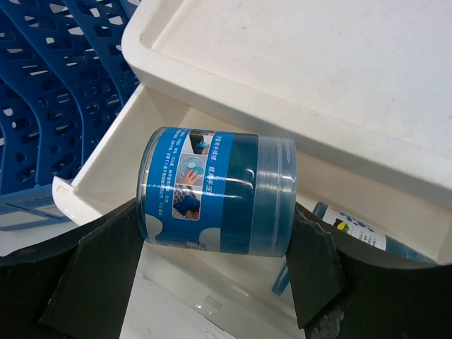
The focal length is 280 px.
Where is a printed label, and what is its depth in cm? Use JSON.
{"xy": [216, 194], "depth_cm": 11.3}
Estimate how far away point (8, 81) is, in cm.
30.4
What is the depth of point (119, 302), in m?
0.109
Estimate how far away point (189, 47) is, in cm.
18.7
